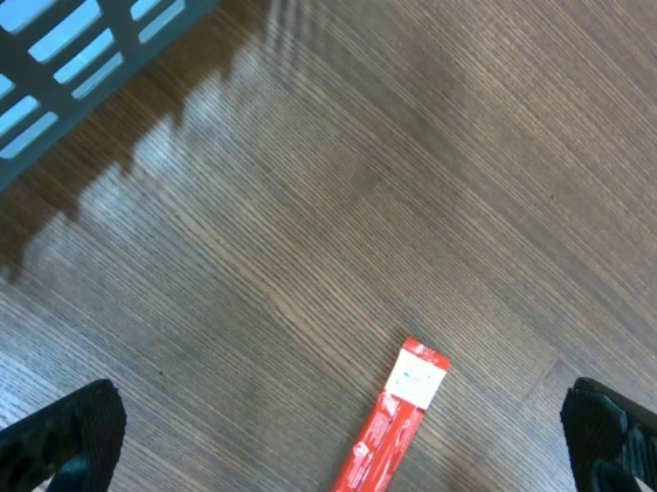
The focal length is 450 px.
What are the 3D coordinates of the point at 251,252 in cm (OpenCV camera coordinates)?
(-4.3, 0.3, 24.8)

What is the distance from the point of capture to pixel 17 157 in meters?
0.202

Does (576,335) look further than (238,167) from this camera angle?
Yes

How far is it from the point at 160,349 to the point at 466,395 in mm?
179

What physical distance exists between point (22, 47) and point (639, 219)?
1.146 ft

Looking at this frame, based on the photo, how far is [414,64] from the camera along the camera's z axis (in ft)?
0.892

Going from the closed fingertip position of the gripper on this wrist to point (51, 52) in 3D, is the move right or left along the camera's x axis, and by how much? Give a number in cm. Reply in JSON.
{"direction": "left", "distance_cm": 9.5}

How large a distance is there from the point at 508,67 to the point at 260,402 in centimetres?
25.8

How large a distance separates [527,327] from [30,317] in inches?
11.09

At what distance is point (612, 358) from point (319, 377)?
7.80 inches

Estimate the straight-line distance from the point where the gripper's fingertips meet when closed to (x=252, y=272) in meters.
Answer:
0.160

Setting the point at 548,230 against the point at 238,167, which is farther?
the point at 548,230

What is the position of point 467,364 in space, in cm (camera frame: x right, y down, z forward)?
(8.5, 7.3, 26.8)

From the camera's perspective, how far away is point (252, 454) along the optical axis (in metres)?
0.243

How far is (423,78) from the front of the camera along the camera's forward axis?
10.73 inches

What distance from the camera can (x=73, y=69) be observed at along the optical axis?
0.556 feet

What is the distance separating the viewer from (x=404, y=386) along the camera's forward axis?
254 millimetres

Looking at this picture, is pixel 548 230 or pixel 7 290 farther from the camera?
pixel 548 230

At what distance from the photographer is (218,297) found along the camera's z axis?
244 millimetres

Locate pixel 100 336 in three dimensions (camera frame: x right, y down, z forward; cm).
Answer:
(-11.8, 4.7, 23.3)

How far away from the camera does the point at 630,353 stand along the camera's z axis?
290mm

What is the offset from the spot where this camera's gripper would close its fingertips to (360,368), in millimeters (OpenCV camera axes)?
(16, 37, 161)

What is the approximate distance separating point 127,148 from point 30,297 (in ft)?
0.296

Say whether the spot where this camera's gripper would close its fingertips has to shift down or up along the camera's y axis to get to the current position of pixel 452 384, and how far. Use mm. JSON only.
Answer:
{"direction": "down", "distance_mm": 50}

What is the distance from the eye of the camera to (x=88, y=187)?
0.235 meters
